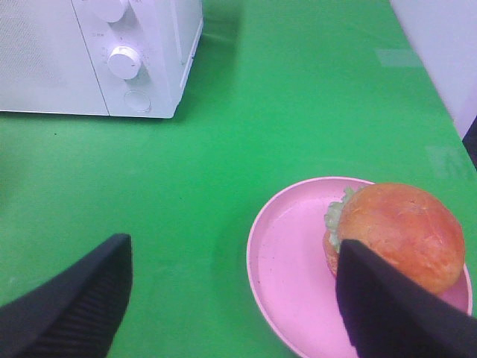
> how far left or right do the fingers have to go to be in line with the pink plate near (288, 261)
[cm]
Right: 5.5 centimetres
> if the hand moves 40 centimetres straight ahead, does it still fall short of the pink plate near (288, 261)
No
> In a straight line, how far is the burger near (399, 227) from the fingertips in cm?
21.7 centimetres
